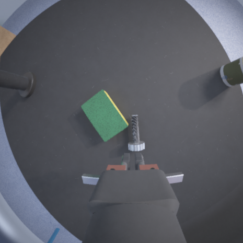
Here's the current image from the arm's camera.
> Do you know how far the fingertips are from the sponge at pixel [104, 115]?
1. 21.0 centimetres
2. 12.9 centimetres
2
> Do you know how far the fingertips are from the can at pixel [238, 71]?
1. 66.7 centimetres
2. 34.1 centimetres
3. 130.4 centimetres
2
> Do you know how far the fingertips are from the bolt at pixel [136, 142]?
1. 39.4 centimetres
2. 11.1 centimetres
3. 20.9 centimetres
2
